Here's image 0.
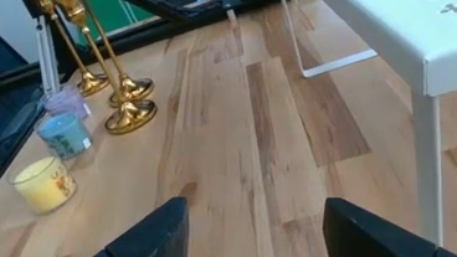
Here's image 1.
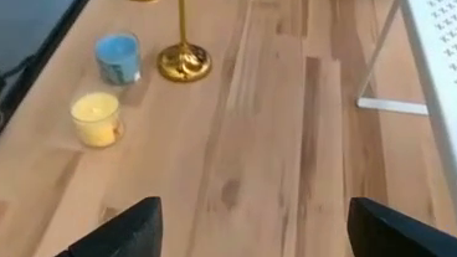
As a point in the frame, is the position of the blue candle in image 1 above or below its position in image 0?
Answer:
Above.
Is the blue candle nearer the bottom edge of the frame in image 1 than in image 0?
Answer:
No.
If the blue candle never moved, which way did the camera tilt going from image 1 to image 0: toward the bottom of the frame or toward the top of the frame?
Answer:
Toward the top of the frame.
